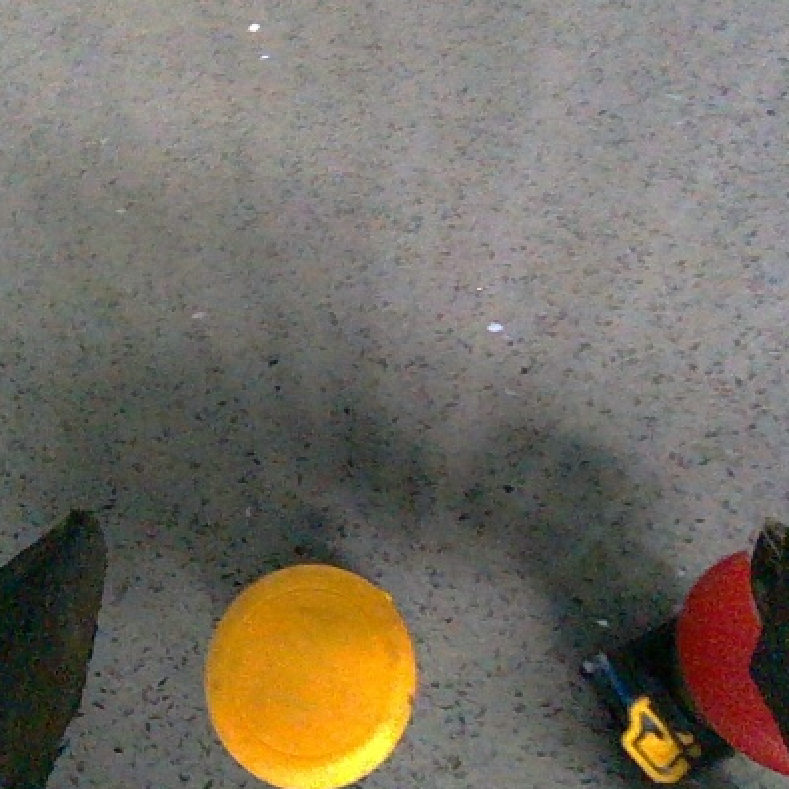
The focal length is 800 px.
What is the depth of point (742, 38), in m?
0.32
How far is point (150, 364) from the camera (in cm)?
25.8
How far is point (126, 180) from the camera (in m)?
0.30
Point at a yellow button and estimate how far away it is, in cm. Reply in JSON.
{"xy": [312, 658], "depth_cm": 13.7}
